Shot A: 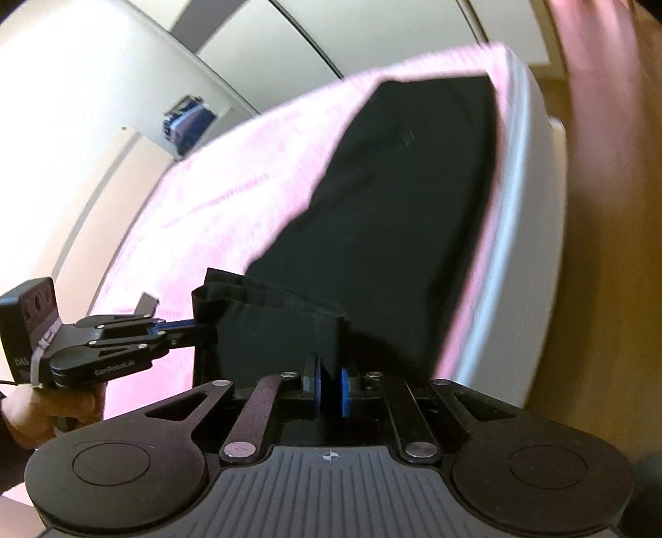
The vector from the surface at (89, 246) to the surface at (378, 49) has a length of 6.6 ft.
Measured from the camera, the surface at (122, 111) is 4.6 ft away.
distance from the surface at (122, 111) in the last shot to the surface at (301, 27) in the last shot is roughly 4.0 ft
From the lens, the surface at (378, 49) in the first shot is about 4.5 ft away.
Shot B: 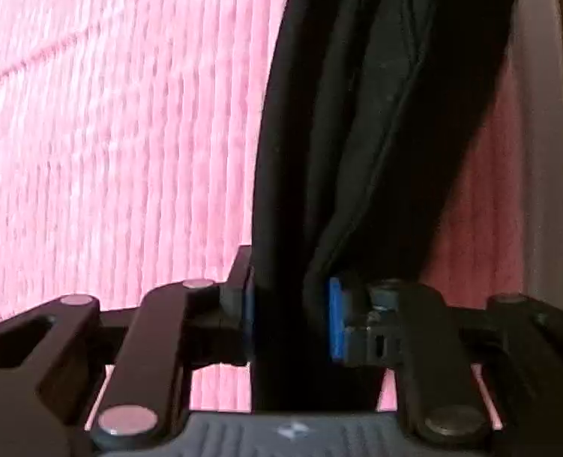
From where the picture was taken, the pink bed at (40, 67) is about 2.0 ft away.
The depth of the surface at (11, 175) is 2.0 ft.
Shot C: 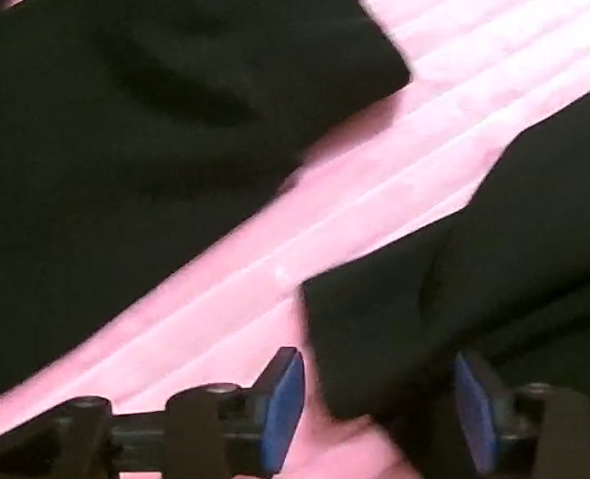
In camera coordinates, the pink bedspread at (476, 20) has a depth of 0.8 ft.
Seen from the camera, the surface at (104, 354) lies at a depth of 0.7 ft.
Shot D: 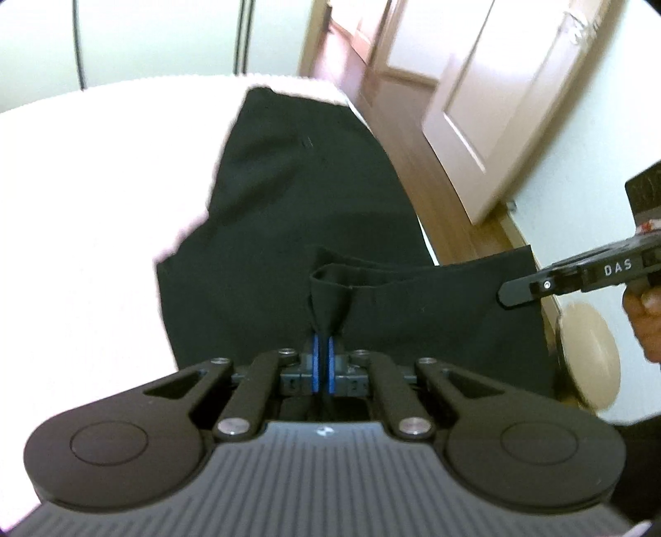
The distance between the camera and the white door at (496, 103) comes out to 3.7 ft.
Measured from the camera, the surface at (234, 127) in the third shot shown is 0.7 ft away.
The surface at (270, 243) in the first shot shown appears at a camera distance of 1.3 ft.
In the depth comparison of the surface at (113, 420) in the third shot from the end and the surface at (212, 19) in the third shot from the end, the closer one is the surface at (113, 420) in the third shot from the end.
